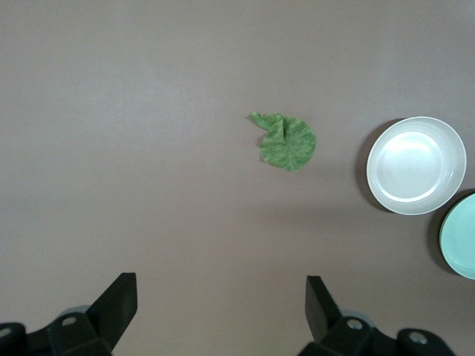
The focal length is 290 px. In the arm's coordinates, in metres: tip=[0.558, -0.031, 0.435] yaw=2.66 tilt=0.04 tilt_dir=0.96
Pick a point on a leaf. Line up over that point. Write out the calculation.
Leaf: pixel (286, 141)
Spot straight below the gripper: (236, 184)
Offset right in the picture ≈ 0.104 m
Offset up in the picture ≈ 0.087 m
Picture right, in the arm's axes = (cos(yaw), sin(yaw)) = (cos(2.66), sin(2.66)) = (-0.886, 0.463)
Picture up, in the arm's axes = (-sin(yaw), cos(yaw)) = (-0.463, -0.886)
Move = offset right × picture right + offset up × picture up = 0.104 × (-0.886, 0.463) + 0.087 × (-0.463, -0.886) = (-0.132, -0.029) m
New position = tip + move = (0.558, -0.031) + (-0.132, -0.029) = (0.426, -0.060) m
Length of the move = √((-0.132)² + (-0.029)²) = 0.135 m
Lined up before the move (within 0.02 m)? 0.135 ≥ 0.02, so no
